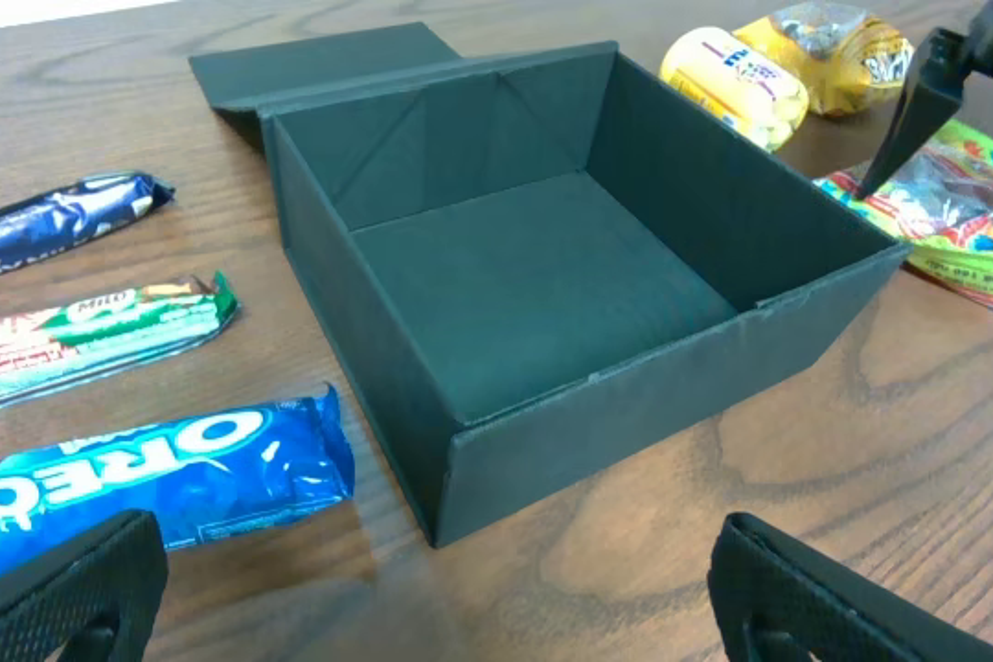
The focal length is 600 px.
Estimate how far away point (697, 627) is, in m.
0.206
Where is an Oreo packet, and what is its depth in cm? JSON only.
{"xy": [234, 469], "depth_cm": 19.7}
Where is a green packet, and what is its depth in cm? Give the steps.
Pixel: (10, 359)
Edges: (36, 312), (56, 391)
Size in pixels = √((56 − 36)² + (391 − 312)²) = 81 px
True size ≈ 3.4 cm
Depth = focal length × true size ÷ size in pixels = 600 × 3.4 ÷ 81 = 25.2 cm
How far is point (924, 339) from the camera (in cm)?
30.4
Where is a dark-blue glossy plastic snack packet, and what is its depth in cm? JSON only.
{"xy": [43, 227], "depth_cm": 29.3}
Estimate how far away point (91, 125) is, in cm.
38.8
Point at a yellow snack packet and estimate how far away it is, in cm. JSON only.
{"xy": [826, 39], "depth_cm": 44.5}
